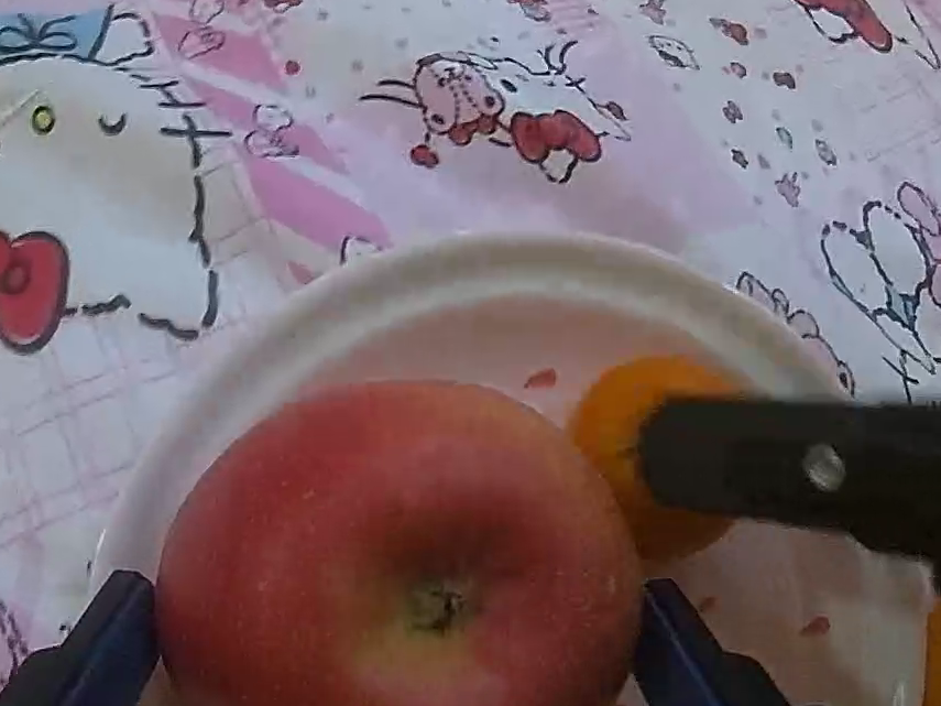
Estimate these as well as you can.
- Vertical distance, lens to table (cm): 15
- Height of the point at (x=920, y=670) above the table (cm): 2
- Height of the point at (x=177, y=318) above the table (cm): 0
